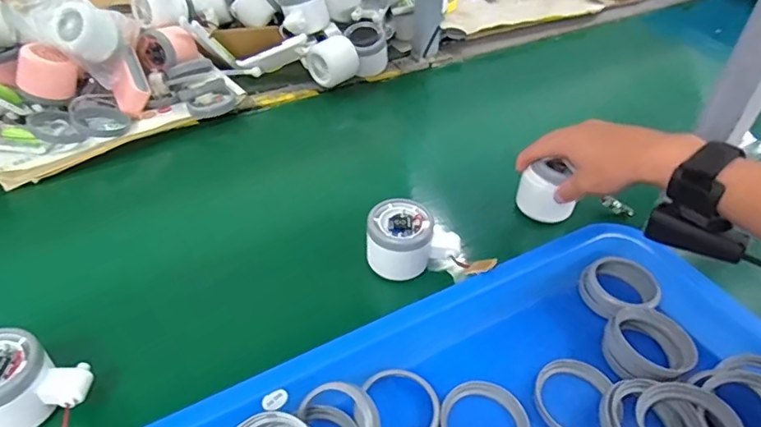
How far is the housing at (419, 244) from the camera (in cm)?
48.2
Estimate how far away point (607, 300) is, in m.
0.435
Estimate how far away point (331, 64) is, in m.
0.693
